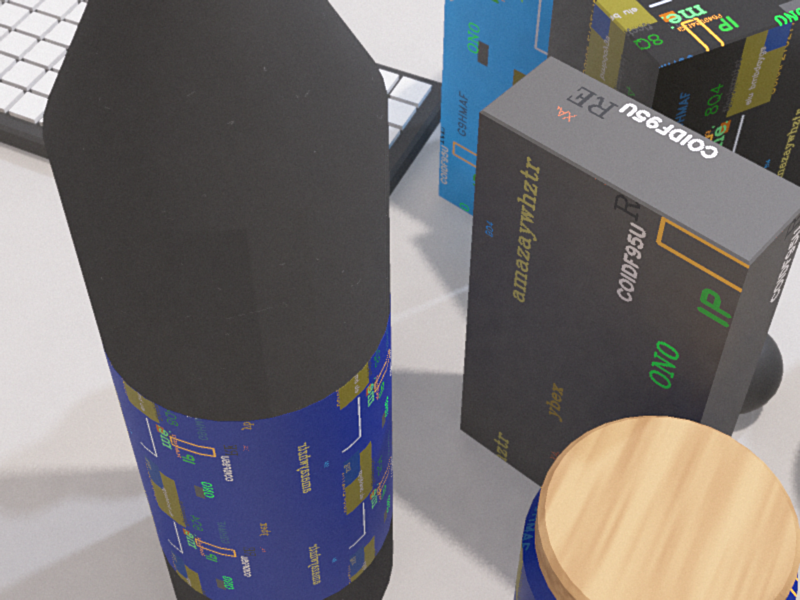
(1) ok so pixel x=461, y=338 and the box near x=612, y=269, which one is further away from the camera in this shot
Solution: pixel x=461, y=338
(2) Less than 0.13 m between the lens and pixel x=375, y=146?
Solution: no
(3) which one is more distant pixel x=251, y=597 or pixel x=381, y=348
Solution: pixel x=251, y=597
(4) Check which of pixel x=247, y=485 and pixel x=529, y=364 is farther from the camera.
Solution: pixel x=529, y=364
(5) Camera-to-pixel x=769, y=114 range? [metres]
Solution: approx. 0.486 m
